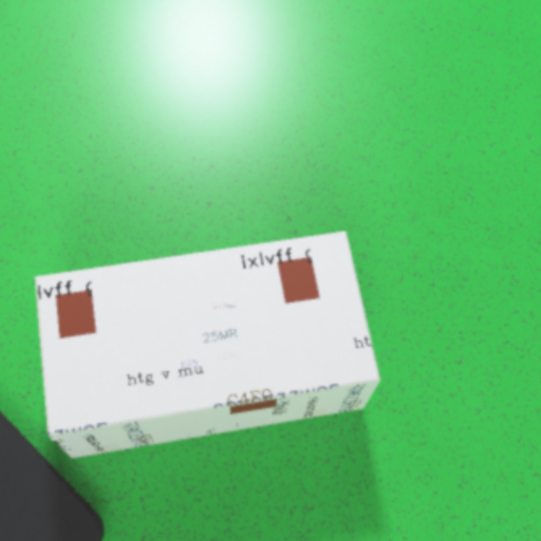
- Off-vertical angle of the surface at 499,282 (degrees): 90
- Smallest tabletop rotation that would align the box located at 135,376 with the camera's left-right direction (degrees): 10
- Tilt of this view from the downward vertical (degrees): 23
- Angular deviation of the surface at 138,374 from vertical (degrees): 90
